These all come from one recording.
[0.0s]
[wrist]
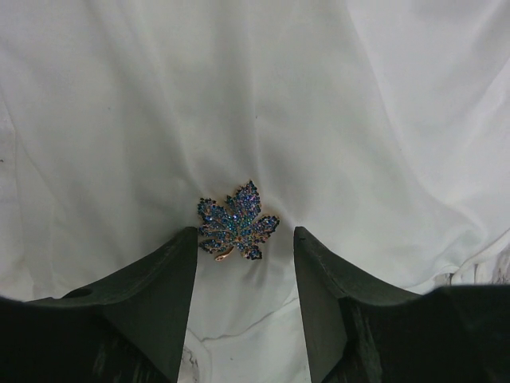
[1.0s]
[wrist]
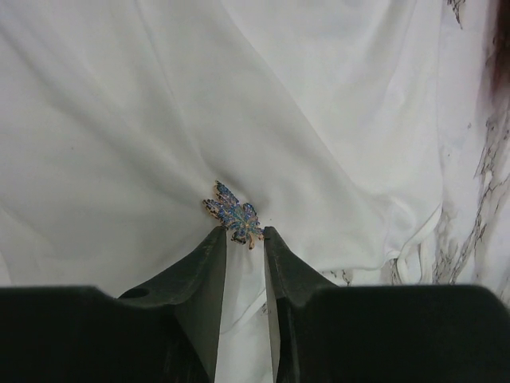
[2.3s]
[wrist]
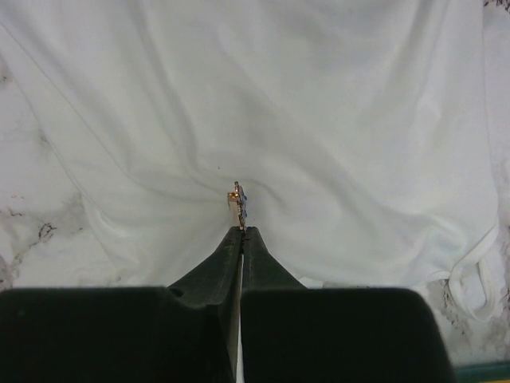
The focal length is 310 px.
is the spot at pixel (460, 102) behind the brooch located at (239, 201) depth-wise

Yes.

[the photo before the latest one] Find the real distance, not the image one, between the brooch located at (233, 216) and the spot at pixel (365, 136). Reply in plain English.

The estimated distance from the spot at pixel (365, 136) to the brooch located at (233, 216) is 4.1 in.

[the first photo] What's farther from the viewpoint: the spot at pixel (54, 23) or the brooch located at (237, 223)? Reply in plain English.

Of the pair the spot at pixel (54, 23) and the brooch located at (237, 223), the one farther out is the brooch located at (237, 223).

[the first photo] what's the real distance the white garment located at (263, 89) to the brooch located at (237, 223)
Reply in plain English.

From the white garment located at (263, 89) to the brooch located at (237, 223) it is 2.5 in.

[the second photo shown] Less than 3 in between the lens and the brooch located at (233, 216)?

No.

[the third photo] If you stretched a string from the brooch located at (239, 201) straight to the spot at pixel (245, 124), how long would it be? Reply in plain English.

Between the brooch located at (239, 201) and the spot at pixel (245, 124), the distance is 2.3 in.

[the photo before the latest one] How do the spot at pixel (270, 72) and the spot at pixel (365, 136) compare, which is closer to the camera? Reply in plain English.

Depth-wise, of the spot at pixel (270, 72) and the spot at pixel (365, 136), the nearer is the spot at pixel (270, 72).

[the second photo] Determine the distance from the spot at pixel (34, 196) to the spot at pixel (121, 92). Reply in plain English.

As the crow flies, the spot at pixel (34, 196) to the spot at pixel (121, 92) is 2.4 in.

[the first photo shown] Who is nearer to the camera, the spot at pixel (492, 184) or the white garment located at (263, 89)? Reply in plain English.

Checking the spot at pixel (492, 184) against the white garment located at (263, 89), the one with less depth is the white garment located at (263, 89).

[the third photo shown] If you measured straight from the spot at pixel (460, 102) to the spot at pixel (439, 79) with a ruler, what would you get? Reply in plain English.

The distance from the spot at pixel (460, 102) to the spot at pixel (439, 79) is 0.9 in.

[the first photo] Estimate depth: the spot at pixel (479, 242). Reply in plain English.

The estimated depth of the spot at pixel (479, 242) from the camera is 9.1 in.

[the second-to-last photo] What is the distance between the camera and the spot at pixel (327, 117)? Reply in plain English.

The camera is separated from the spot at pixel (327, 117) by 7.5 in.

